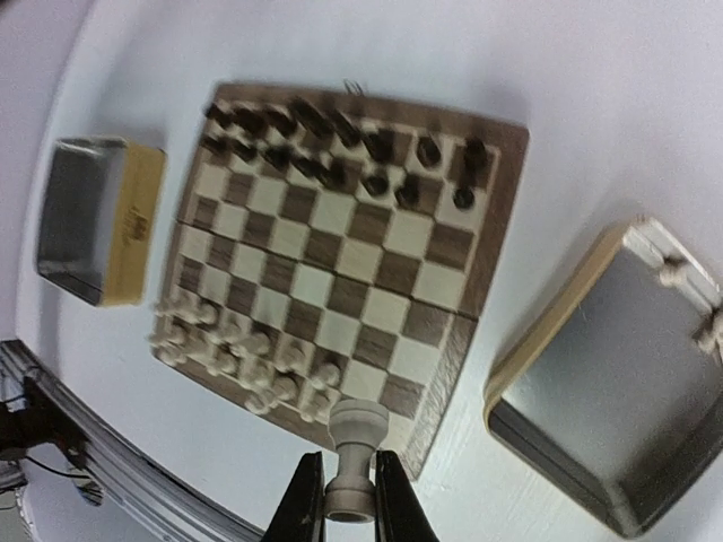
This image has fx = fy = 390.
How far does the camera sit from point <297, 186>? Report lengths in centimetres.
30.6 cm
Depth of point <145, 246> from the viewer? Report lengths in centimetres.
38.4 cm
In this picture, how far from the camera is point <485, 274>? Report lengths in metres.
0.262 m
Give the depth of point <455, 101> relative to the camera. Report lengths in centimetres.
28.9 cm
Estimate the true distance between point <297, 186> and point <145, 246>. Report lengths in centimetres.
20.3 cm
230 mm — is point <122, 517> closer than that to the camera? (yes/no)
No
